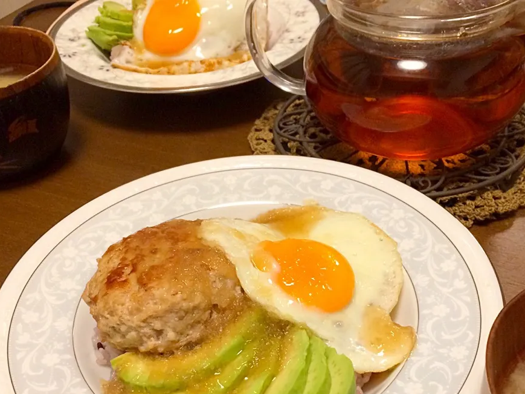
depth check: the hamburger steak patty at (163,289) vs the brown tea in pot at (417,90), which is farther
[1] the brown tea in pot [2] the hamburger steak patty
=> 1
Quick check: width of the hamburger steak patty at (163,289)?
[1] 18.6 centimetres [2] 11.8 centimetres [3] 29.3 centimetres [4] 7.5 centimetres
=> 4
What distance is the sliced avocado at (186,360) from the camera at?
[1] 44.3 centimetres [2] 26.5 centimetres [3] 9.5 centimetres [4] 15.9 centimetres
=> 1
